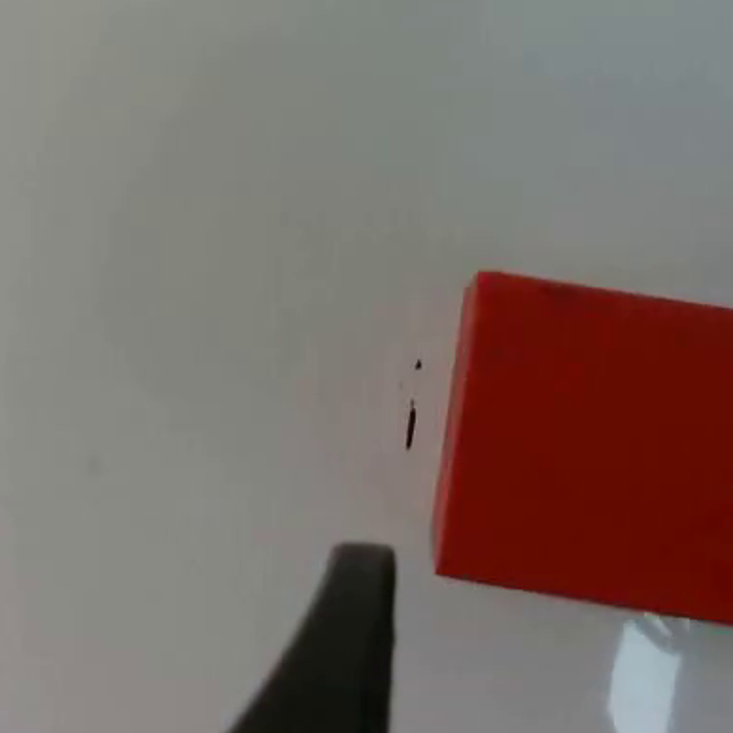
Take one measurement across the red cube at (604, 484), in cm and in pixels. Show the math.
Actual span ≈ 4.7 cm
Endpoints: (587, 597), (633, 295)
Span in pixels = √((633 − 587)² + (597 − 295)²) = 305 px
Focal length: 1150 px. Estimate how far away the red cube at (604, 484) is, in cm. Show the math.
Depth = focal length × actual span / span in pixels = 1150 × 4.7 / 305 = 17.7 cm
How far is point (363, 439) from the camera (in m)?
0.233
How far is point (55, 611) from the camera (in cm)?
23.4
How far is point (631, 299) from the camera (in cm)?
18.0
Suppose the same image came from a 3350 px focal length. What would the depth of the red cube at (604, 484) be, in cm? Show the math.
Depth = focal length × actual span / span in pixels = 3350 × 4.7 / 305 = 51.6 cm
